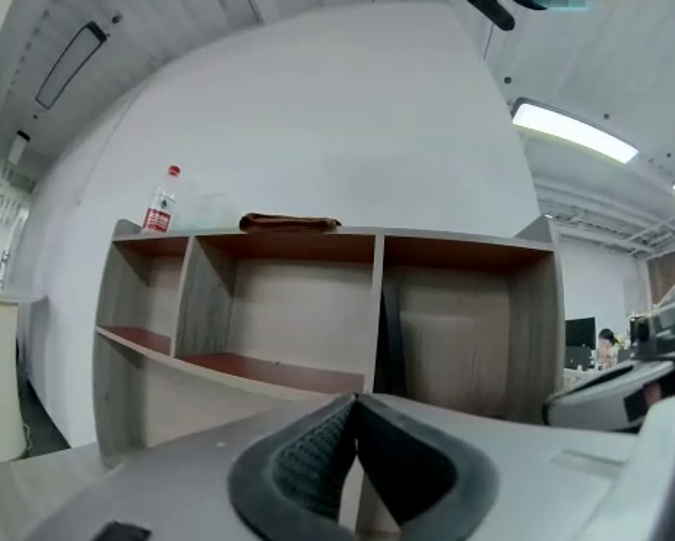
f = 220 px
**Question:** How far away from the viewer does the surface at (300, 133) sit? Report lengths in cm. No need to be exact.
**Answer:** 51

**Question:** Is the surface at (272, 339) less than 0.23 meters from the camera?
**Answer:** No.

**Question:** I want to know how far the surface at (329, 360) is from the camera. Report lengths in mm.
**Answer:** 371

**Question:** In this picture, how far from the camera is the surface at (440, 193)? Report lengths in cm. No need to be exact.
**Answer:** 41

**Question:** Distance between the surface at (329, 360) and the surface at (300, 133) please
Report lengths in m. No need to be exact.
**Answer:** 0.53

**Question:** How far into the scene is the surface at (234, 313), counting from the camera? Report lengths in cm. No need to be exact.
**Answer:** 43

